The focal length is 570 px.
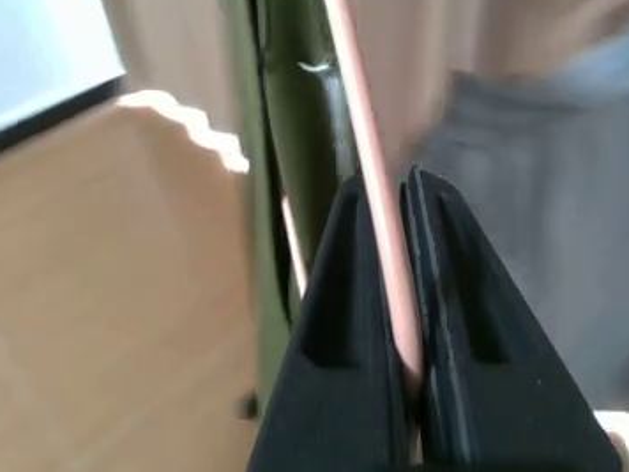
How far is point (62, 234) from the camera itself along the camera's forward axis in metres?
1.73

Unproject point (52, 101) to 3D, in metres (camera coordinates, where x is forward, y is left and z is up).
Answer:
(2.083, 0.936, 0.483)

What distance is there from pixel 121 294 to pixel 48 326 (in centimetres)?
19.1

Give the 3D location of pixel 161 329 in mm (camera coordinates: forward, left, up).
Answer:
(1478, 383, -232)

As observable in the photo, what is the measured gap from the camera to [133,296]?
61.21 inches

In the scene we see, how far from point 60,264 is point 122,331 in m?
0.32

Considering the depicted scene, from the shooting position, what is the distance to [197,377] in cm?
137.8

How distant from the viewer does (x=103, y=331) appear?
1497 mm

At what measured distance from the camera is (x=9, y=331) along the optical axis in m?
1.53

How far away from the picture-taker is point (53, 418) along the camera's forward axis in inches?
53.50

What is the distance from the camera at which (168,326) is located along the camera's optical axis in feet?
4.85

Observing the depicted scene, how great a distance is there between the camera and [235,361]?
4.565 feet

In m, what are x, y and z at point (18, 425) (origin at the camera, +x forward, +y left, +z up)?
(1.357, 0.670, -0.427)

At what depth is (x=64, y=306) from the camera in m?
1.56
